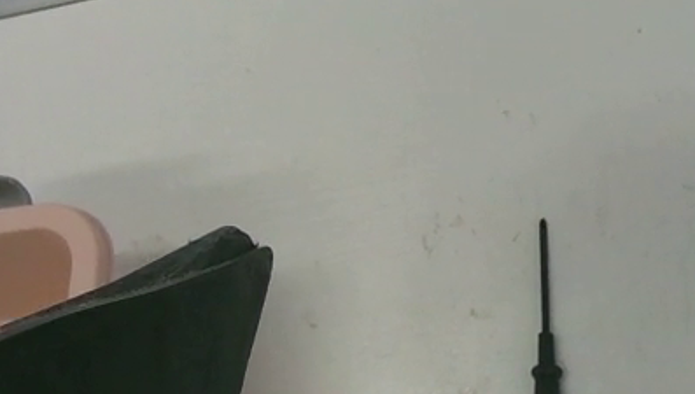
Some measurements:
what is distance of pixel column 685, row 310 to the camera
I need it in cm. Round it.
40 cm

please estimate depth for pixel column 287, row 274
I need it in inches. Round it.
19 in

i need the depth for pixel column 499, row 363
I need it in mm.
417 mm

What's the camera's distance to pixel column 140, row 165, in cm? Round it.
53 cm

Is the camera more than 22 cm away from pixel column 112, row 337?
No

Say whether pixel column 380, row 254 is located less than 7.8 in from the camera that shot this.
No

